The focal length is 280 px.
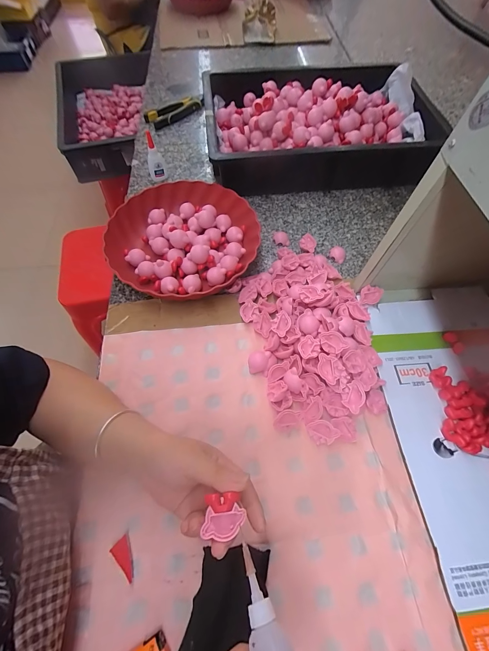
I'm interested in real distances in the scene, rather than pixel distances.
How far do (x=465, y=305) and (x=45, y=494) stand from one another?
0.57m

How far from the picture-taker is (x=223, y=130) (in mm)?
559

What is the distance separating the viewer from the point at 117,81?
3.482ft

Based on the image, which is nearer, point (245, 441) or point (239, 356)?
point (245, 441)

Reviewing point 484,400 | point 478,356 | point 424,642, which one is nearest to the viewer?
point 424,642

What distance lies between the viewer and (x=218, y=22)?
853mm

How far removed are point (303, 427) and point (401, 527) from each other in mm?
141

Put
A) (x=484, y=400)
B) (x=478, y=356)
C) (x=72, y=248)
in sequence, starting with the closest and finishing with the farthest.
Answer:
(x=484, y=400)
(x=478, y=356)
(x=72, y=248)

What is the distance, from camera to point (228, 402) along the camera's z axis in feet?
1.18

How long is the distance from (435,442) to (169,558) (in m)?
0.33

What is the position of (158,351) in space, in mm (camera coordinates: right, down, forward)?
(-120, 36, 388)

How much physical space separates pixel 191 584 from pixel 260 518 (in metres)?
0.13

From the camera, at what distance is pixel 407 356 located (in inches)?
14.82

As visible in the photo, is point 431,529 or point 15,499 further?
point 431,529

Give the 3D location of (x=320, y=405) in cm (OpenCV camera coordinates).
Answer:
(9.4, 9.9, 34.2)

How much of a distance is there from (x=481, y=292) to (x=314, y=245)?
26.3 cm

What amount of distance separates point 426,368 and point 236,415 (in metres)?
0.26

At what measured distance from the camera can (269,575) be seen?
0.28 metres

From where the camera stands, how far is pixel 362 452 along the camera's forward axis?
332 millimetres

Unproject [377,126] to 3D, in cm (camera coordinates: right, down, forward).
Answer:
(26.2, -39.2, 54.3)

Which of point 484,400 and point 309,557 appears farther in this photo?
point 484,400

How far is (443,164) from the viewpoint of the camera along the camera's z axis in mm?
246

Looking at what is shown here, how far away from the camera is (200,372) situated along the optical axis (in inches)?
14.85
